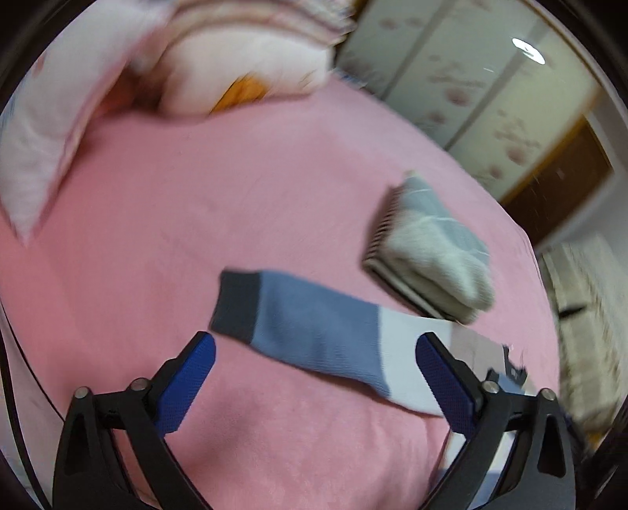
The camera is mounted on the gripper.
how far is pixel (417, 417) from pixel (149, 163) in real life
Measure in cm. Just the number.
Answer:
60.0
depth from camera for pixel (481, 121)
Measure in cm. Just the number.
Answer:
137.1
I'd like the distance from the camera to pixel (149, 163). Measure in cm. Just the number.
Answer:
32.5
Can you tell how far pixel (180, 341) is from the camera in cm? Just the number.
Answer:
22.4
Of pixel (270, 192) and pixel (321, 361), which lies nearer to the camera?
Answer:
pixel (321, 361)
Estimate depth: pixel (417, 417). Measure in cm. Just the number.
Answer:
28.2
